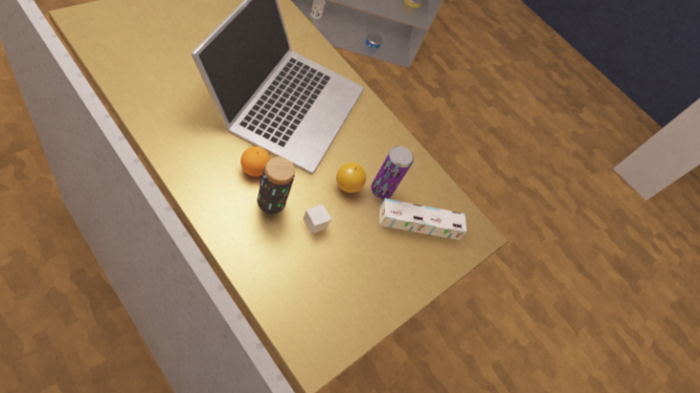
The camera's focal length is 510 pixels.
The box at column 422, row 219 has a depth from the camera of 107 cm.
Out of pixel column 439, row 101 and the jar at column 276, row 185, the one further from the camera is pixel column 439, row 101.
In the depth comparison of pixel column 259, row 137 and pixel column 511, row 225, the closer one is pixel column 259, row 137.
For the can at column 392, row 172 versus the laptop at column 272, row 84, the deeper object is the laptop.
The distance between the lens and pixel column 655, row 304 is 222 cm.
The camera's distance to pixel column 391, row 101 comes out to 244 cm.
Of pixel column 330, row 99 and pixel column 428, row 52, the one sitting further away is pixel column 428, row 52.
